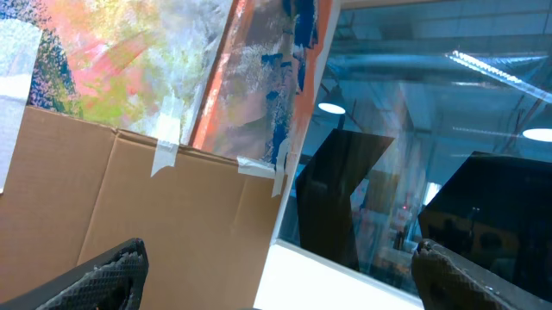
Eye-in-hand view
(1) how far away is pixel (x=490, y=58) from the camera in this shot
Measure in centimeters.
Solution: Roughly 74.9 centimeters
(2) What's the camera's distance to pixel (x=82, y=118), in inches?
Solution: Roughly 17.2 inches
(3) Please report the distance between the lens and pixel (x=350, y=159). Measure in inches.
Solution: Roughly 35.3 inches
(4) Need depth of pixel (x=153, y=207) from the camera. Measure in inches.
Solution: Roughly 22.1 inches
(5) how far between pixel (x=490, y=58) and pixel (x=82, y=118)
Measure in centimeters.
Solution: Roughly 95.8 centimeters
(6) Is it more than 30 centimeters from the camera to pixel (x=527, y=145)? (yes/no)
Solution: Yes
